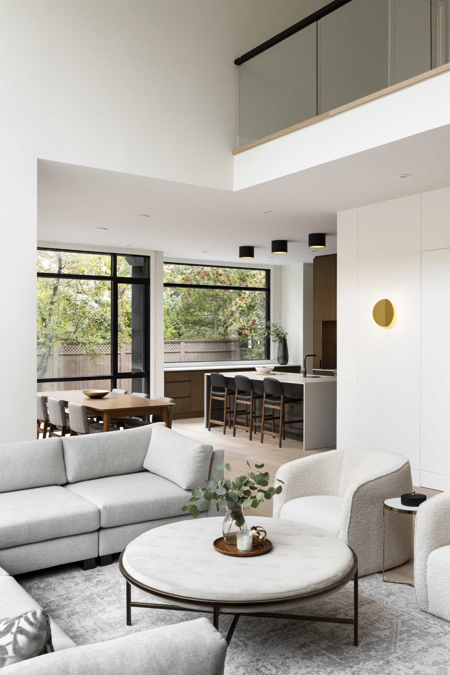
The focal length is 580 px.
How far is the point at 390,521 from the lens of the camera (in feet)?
10.9

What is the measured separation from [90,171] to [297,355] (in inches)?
264

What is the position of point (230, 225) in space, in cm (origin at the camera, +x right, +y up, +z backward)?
(6, 137, -700)

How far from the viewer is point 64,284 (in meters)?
8.57

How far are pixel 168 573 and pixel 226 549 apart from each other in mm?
339

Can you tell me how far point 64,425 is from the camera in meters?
6.44

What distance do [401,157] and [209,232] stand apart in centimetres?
360

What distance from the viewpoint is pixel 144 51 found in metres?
4.83

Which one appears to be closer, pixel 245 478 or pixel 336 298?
pixel 245 478

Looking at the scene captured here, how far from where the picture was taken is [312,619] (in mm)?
2461

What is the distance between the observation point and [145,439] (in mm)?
4207

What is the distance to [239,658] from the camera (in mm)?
2428

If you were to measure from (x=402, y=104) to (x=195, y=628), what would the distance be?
3.58m

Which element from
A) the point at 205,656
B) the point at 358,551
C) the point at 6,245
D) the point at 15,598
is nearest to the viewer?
the point at 205,656

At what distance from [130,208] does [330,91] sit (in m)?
2.36

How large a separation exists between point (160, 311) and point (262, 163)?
4589 millimetres

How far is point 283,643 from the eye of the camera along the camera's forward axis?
8.43 ft

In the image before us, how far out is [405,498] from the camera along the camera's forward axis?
3.16m

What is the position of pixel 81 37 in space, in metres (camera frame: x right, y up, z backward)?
(-1.13, 2.36, -4.53)

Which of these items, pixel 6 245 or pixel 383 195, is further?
pixel 383 195

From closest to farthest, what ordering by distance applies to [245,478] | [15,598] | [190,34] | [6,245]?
[15,598] → [245,478] → [6,245] → [190,34]

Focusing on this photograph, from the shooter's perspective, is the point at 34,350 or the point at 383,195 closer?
the point at 34,350

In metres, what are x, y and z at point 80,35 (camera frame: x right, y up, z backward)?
(-1.14, 2.37, -4.52)
